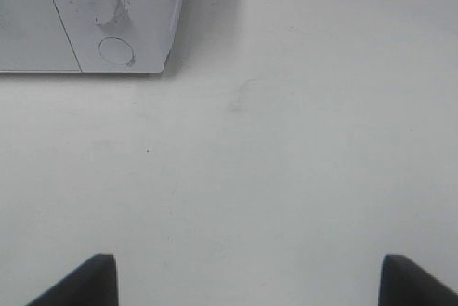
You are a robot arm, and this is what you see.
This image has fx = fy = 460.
[request] From the fingertips, how would one move along the gripper's axes to arrive at the microwave @ (65, 16)? Answer in a sentence.
[reply] The arm brings its fingertips to the microwave @ (65, 16) by translating the gripper 176mm left, 44mm up and 390mm forward.
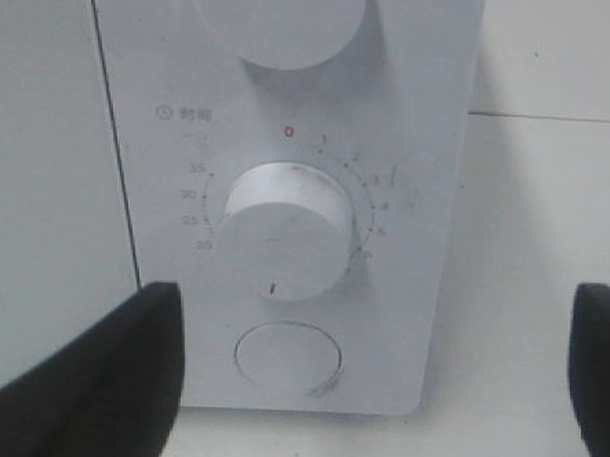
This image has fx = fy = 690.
[request] From the fingertips, how would one move along the gripper's axes to arrive at the round button @ (287, 361)? Answer in a sentence.
[reply] The arm brings its fingertips to the round button @ (287, 361) by translating the gripper 29mm left, 76mm down and 90mm forward.
